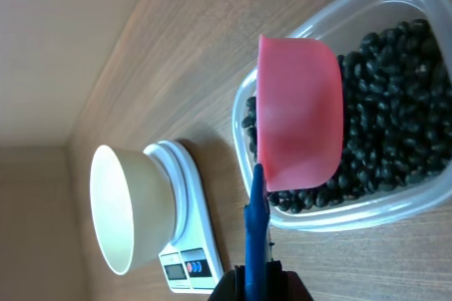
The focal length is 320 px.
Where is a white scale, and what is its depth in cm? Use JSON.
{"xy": [190, 259], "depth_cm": 43.7}
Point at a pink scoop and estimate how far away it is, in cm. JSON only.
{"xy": [300, 104], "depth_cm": 12.8}
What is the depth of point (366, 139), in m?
0.198
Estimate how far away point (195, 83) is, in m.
0.425
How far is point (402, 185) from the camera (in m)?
0.185
